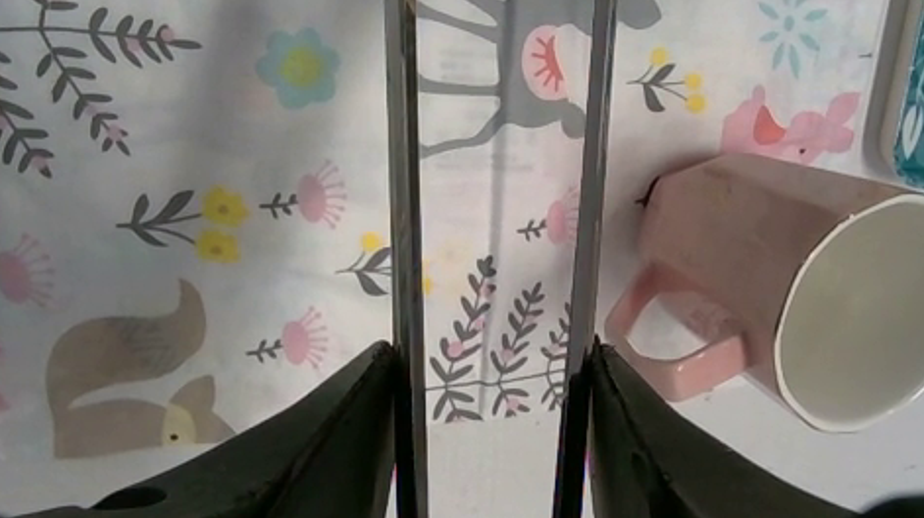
### To remove the mug from the shot by discarding one half, right or left, which half goes?
right

### Relative to the mug, is a leftward gripper move in the camera view a move away from or toward it?
away from

